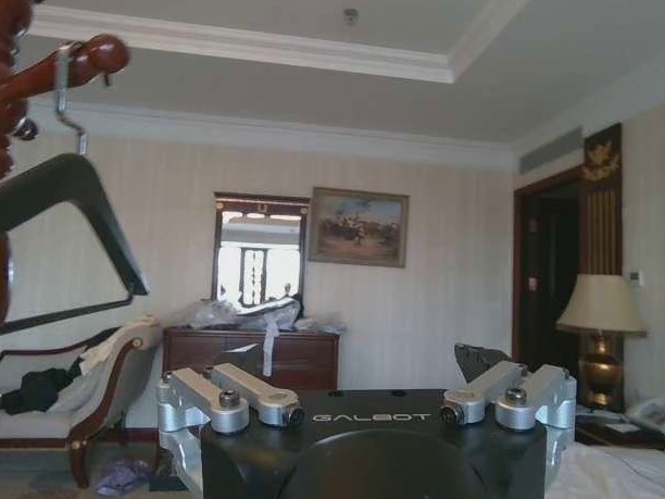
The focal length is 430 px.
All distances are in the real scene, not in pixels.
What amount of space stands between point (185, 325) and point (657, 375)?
9.299 feet

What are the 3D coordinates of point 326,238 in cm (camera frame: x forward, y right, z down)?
(352.2, -4.9, -8.9)

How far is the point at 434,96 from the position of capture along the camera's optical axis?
2.928 metres

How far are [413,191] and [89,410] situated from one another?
2818 mm

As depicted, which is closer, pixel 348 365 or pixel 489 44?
pixel 489 44

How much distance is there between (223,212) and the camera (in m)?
3.384

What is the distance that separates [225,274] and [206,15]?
1.787 meters

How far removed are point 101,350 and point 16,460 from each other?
989 millimetres

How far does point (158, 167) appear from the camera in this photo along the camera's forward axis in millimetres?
3378

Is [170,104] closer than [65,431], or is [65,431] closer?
[65,431]

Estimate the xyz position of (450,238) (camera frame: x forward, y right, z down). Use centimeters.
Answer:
(368.6, 101.5, -9.3)

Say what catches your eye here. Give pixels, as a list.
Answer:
- clothes hanger (78, 200)

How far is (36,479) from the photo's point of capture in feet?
8.157

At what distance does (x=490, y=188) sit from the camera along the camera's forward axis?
3.775 meters

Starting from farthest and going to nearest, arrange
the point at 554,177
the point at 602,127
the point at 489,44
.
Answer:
the point at 554,177 > the point at 602,127 > the point at 489,44

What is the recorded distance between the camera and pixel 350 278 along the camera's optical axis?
11.589 ft

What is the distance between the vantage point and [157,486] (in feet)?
8.015

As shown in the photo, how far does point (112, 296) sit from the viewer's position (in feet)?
10.591
